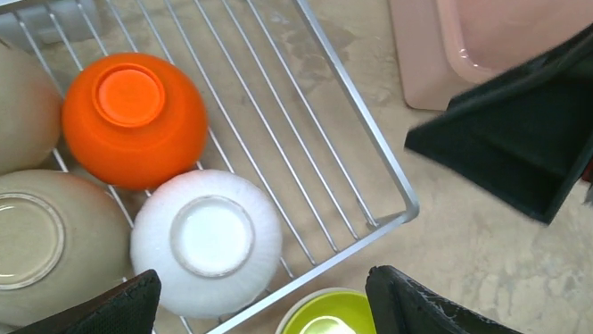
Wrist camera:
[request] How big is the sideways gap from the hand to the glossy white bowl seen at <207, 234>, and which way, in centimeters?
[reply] 4.7 centimeters to the left.
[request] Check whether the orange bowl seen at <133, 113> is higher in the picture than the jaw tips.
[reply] Yes.
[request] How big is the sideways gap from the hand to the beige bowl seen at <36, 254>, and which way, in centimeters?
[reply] 14.5 centimeters to the left.
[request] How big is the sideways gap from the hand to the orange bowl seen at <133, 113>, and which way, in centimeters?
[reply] 10.0 centimeters to the left.
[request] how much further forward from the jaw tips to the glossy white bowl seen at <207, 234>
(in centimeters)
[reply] 7.7 centimeters.
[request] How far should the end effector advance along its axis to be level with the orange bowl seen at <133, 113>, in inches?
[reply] 5.7 inches.
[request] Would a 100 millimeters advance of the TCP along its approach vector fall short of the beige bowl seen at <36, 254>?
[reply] No.
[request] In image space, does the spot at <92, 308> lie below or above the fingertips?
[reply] Below.
